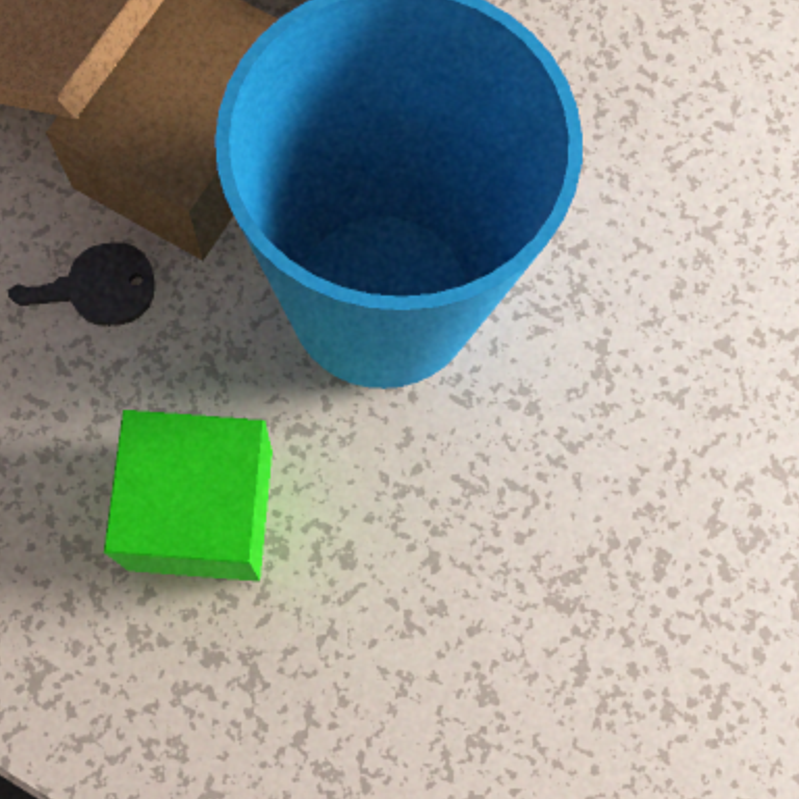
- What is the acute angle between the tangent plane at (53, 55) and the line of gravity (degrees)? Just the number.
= 58
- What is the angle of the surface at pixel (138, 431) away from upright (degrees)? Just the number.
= 90
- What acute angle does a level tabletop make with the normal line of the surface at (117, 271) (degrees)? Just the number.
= 89
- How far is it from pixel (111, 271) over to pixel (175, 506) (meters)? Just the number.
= 0.088
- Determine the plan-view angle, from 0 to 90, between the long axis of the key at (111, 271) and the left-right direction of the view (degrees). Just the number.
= 7
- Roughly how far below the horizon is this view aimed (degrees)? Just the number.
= 74
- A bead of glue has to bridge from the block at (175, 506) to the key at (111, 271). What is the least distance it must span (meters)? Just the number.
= 0.037
